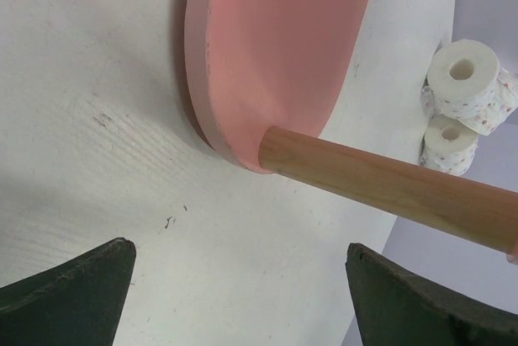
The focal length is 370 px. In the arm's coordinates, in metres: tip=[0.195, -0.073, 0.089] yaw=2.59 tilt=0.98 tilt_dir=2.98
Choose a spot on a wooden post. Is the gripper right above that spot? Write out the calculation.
Wooden post: at (401, 189)
Spot straight below the gripper: (110, 186)
Offset right in the picture ≈ 0.093 m
Offset up in the picture ≈ -0.002 m
Picture right, in the arm's axes = (cos(yaw), sin(yaw)) = (cos(2.59), sin(2.59)) = (-0.852, 0.524)
Picture up, in the arm's axes = (-sin(yaw), cos(yaw)) = (-0.524, -0.852)
Move = offset right · picture right + offset up · picture up = 0.093 · (-0.852, 0.524) + (-0.002) · (-0.524, -0.852) = (-0.078, 0.050) m
New position = tip + move = (0.195, -0.073) + (-0.078, 0.050) = (0.117, -0.023) m
Length of the move = √((-0.078)² + 0.050²) = 0.093 m
Lined up (within 0.02 m)? 0.093 ≥ 0.02, so no
